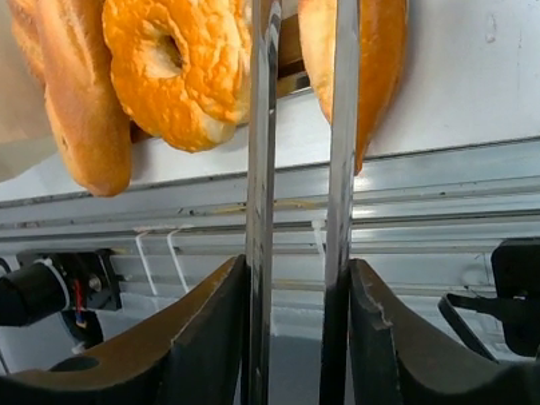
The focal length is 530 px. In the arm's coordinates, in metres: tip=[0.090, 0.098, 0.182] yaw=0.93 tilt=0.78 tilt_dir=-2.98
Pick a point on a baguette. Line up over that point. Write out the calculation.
Baguette: at (317, 32)
Spot straight below the gripper: (297, 271)
Error right in the picture ~ -0.079 m (measured parallel to the ground, though from here the point appears right of the landing spot)
Error up in the picture ~ 0.059 m
Picture right, in the arm's axes = (cos(yaw), sin(yaw)) = (cos(0.93), sin(0.93)) = (0.598, 0.802)
Picture up, in the arm's axes = (-sin(yaw), cos(yaw)) = (-0.802, 0.598)
Move = error right * picture right + error up * picture up = -0.079 * (0.598, 0.802) + 0.059 * (-0.802, 0.598) = (-0.095, -0.028) m
Target = tip + move = (0.090, 0.098) + (-0.095, -0.028) = (-0.005, 0.070) m
Distance to move = sqrt((-0.095)**2 + (-0.028)**2) = 0.099 m
Lined up before the move (within 0.02 m)? 0.099 >= 0.02, so no
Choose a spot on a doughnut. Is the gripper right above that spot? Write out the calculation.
Doughnut: at (178, 2)
Spot straight below the gripper: (297, 271)
Error right in the picture ~ -0.187 m
Error up in the picture ~ 0.072 m
Picture right, in the arm's axes = (cos(yaw), sin(yaw)) = (cos(0.93), sin(0.93)) = (0.598, 0.802)
Picture up, in the arm's axes = (-sin(yaw), cos(yaw)) = (-0.802, 0.598)
Move = error right * picture right + error up * picture up = -0.187 * (0.598, 0.802) + 0.072 * (-0.802, 0.598) = (-0.170, -0.107) m
Target = tip + move = (0.090, 0.098) + (-0.170, -0.107) = (-0.080, -0.009) m
Distance to move = sqrt((-0.170)**2 + (-0.107)**2) = 0.201 m
Lined up (within 0.02 m)? 0.201 >= 0.02, so no
